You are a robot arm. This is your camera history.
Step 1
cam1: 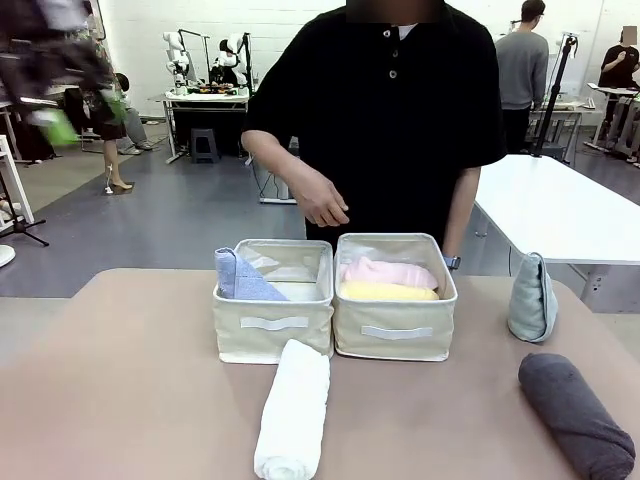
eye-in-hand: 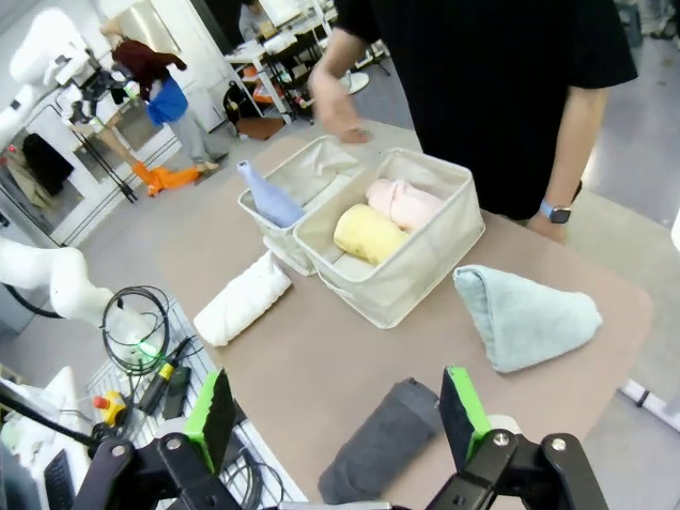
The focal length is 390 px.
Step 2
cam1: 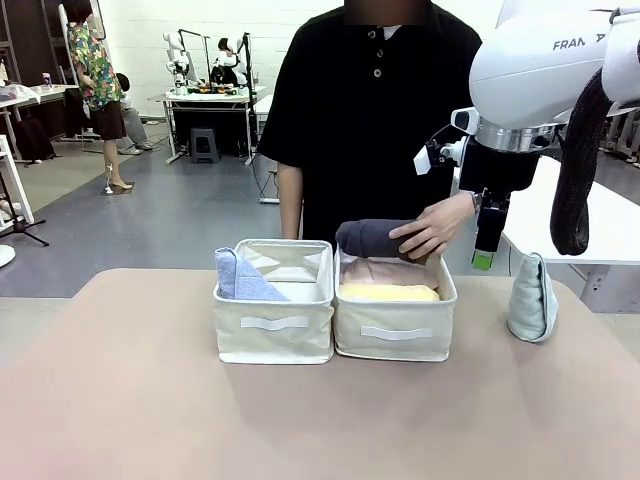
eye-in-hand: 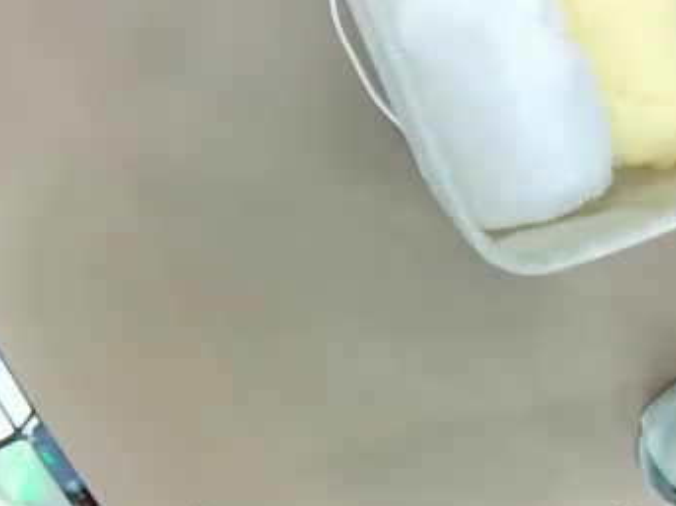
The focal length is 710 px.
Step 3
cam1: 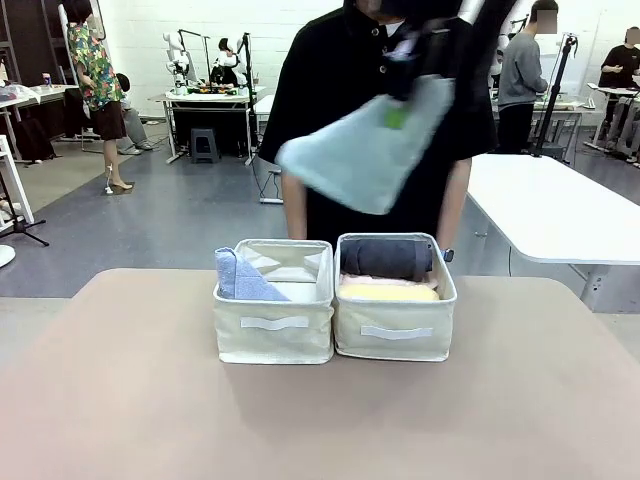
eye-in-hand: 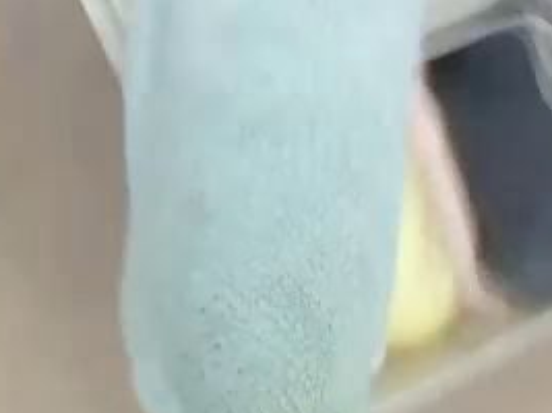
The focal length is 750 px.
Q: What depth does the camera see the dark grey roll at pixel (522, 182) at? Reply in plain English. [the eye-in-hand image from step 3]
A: Relative to the camera, the dark grey roll at pixel (522, 182) sits at a depth of 20.0 in.
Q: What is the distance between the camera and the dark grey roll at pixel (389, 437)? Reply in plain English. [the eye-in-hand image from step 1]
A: The camera is separated from the dark grey roll at pixel (389, 437) by 18.2 in.
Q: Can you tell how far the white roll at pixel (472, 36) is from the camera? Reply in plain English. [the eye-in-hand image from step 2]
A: The scene depth at the white roll at pixel (472, 36) is 11.0 in.
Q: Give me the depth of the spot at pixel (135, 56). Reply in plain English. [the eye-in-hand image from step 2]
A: Seen from the camera, the spot at pixel (135, 56) lies at a depth of 14.6 in.
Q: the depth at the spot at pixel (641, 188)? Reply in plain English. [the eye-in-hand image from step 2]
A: The image puts the spot at pixel (641, 188) at a depth of 11.8 in.
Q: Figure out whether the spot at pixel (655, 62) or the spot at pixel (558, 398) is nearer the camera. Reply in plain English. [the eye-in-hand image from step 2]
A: Out of the spot at pixel (558, 398) and the spot at pixel (655, 62), closest to the camera is the spot at pixel (655, 62).
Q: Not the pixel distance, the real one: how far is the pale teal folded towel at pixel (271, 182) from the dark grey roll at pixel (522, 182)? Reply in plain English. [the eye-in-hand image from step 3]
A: The dark grey roll at pixel (522, 182) lies at a distance from the pale teal folded towel at pixel (271, 182) of about 16.0 in.
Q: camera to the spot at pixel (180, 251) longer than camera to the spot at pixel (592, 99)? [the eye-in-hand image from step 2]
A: yes
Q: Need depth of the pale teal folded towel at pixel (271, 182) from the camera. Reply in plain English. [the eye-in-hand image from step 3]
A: Measured from the camera, the pale teal folded towel at pixel (271, 182) is 5.6 in away.
